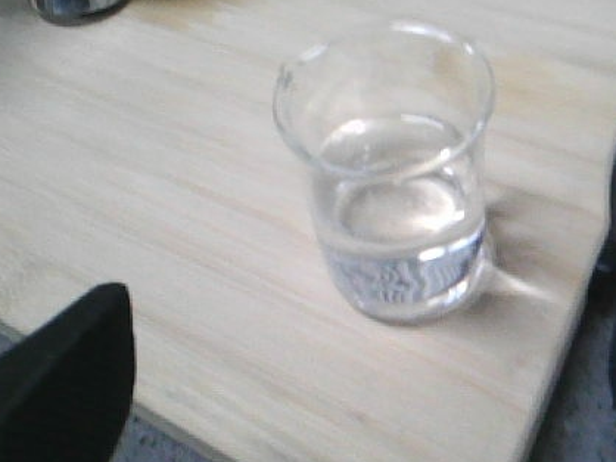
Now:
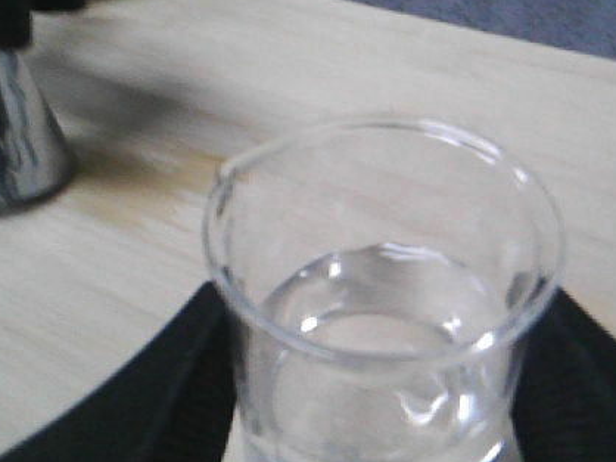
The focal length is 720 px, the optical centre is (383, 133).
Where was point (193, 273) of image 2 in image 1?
[232, 57]
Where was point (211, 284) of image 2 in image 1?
on the gripper
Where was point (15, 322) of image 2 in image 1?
[102, 91]
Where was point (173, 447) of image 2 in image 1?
on the gripper
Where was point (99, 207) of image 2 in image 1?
[155, 16]
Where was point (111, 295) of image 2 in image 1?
[169, 72]
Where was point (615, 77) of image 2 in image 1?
out of view
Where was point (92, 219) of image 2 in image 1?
[150, 24]
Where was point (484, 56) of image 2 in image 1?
out of view
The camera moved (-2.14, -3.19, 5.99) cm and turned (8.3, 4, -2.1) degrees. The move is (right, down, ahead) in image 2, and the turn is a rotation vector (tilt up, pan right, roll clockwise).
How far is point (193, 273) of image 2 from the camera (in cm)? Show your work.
Same point in image 1: (232, 57)
Lens distortion: small
Without the rotation = (232, 57) rotated by (-8.3, -4, 2.1) degrees = (181, 155)
Disparity in y = 155 - 273 = -118 px
Pixels from centre = 155 - 133 = 22 px
Depth = (focal length * move down - pixels from centre * move ahead) / disparity = (720 * (-3.19) - 22 * 5.99) / (-118) = (-2296.8 - 131.78) / (-118) = -2428.58 / (-118) = 20.6 cm
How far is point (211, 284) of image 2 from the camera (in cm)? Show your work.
Same point in image 1: it moves with the camera, so can't triangulate
Depth by eye ~ 10.9 cm
